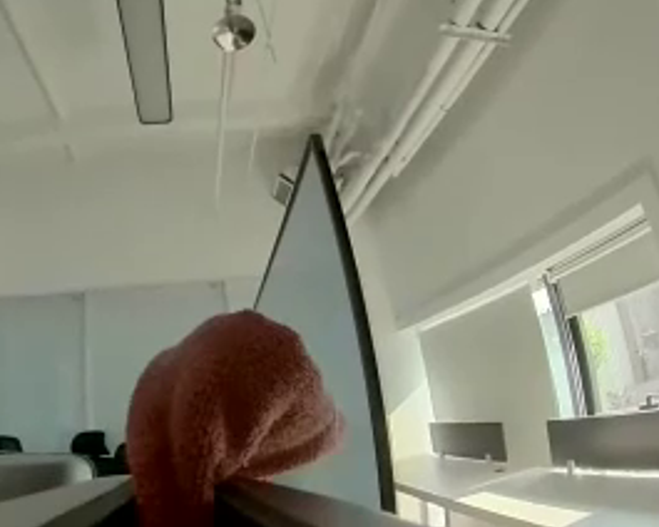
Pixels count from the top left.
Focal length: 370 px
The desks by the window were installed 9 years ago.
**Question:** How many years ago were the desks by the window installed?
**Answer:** 9 years ago

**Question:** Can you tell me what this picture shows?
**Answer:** A fuzzy reddish cloth is draped in the foreground of a bright white office-like room with a dark-framed panel, desks and a window behind it.

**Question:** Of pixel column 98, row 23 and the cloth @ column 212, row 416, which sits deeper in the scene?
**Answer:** Pixel column 98, row 23 is farther.

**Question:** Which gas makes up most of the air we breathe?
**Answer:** Nitrogen

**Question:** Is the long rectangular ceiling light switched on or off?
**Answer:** It looks off

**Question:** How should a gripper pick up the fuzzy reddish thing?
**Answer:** Pinch a fold and lift gently

